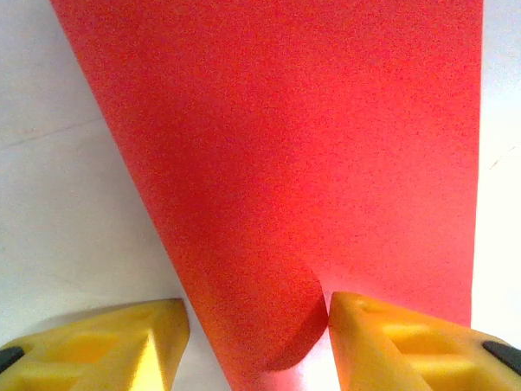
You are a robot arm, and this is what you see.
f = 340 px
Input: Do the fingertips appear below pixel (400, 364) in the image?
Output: No.
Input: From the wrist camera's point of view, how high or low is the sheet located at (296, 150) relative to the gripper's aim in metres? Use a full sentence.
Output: On the wrist cam picture, the sheet located at (296, 150) is away from where the fingers aim, vertically, by 0.044 m up.
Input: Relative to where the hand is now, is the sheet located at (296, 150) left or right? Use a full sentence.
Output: From the hand's current position, the sheet located at (296, 150) is to the right.
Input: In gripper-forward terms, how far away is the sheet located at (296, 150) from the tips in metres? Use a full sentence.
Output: The gripper's remaining advance to be level with the sheet located at (296, 150) is 0.007 m.
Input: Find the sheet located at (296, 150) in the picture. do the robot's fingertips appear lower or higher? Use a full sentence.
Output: In the picture, the robot's fingertips appear lower than the sheet located at (296, 150).
